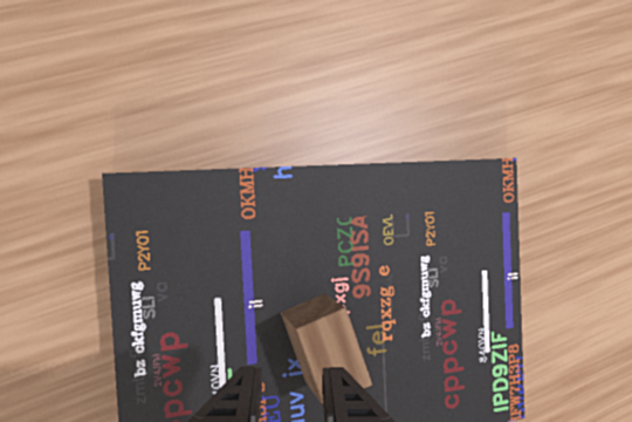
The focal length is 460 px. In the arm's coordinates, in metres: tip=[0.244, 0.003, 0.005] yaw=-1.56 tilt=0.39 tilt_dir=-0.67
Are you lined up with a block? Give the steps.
Block: pixel (324, 341)
Going straight down, the gripper lands at: (250, 313)
Gap right in the image ≈ 0.029 m
Gap up in the image ≈ -0.007 m
Image right, in the arm's axes = (cos(yaw), sin(yaw)) = (cos(-1.56), sin(-1.56)) = (0.011, -1.000)
Image up, in the arm's axes = (-sin(yaw), cos(yaw)) = (1.000, 0.011)
Move = gap right · image right + gap up · image up = 0.029 · (0.011, -1.000) + (-0.007) · (1.000, 0.011) = (-0.007, -0.029) m
Goal = tip + move = (0.244, 0.003) + (-0.007, -0.029) = (0.237, -0.026) m
Length of the move = √((-0.007)² + (-0.029)²) = 0.030 m
Lined up (within 0.02 m)? 0.030 ≥ 0.02, so no
